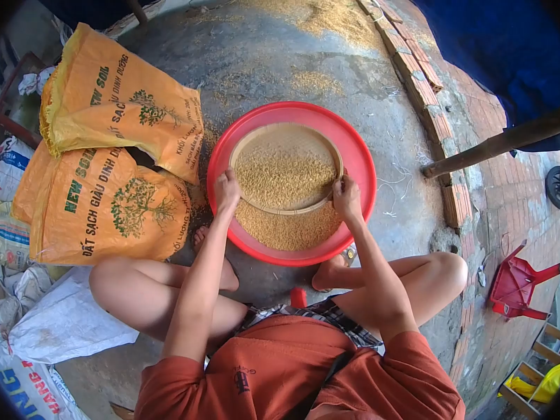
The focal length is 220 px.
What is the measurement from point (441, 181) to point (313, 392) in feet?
2.906

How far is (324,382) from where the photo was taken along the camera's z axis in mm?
196

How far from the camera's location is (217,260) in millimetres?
393

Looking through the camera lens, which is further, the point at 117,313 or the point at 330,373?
the point at 117,313

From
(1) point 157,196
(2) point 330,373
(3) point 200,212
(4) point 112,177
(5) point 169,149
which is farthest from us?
(3) point 200,212

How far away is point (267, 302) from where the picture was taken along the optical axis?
65.7 cm

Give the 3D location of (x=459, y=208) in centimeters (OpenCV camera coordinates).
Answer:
(70.2, -0.6, 62.6)

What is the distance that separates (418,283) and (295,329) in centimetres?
24.6

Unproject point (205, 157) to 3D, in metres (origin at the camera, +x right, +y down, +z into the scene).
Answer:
(-0.261, -0.182, 0.707)

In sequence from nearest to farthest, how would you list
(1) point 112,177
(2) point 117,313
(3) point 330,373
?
1. (3) point 330,373
2. (2) point 117,313
3. (1) point 112,177

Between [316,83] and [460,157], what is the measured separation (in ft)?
2.005

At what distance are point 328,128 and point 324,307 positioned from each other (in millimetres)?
519

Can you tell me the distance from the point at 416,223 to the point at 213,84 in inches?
38.24

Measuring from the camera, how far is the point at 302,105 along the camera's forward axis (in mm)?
587

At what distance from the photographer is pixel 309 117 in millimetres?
605

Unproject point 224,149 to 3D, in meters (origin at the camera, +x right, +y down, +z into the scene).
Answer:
(-0.156, -0.171, 0.579)

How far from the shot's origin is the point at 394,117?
2.470 ft

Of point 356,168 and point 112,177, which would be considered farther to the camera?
point 356,168

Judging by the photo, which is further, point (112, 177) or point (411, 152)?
point (411, 152)

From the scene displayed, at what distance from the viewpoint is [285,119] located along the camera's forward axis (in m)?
0.596

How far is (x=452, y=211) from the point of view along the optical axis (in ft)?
2.134

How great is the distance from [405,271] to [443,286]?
0.092 meters

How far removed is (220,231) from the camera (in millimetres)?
408
